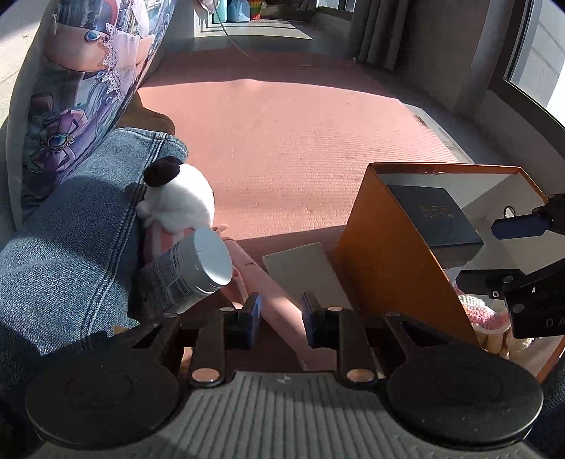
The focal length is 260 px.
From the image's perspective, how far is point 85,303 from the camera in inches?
5.08

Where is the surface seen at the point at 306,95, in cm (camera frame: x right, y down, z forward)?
(5.1, -33.2, 56.2)

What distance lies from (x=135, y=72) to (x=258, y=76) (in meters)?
0.49

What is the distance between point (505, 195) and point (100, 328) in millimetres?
511

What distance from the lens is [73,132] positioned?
16.6cm

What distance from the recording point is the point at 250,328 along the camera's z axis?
0.10 m

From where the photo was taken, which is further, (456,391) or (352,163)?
(352,163)

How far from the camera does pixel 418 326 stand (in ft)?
0.27

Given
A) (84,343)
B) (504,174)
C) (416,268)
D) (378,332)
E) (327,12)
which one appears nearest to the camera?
(378,332)

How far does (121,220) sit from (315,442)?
215mm

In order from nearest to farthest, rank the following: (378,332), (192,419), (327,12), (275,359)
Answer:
(192,419) → (378,332) → (275,359) → (327,12)

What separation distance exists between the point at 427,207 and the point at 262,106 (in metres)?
0.42

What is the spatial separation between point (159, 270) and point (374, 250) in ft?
0.57

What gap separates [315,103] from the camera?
53.7cm

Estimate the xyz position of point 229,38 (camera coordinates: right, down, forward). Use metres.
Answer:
(-0.300, -1.070, 1.118)

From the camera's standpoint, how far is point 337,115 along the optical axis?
511mm

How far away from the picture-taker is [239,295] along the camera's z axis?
194mm

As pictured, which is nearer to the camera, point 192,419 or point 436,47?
point 192,419

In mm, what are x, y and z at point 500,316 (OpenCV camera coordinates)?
(202, 76, 177)

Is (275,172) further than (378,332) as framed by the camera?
Yes

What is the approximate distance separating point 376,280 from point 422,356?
16.0 centimetres

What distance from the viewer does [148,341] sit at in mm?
75

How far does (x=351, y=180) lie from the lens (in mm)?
371
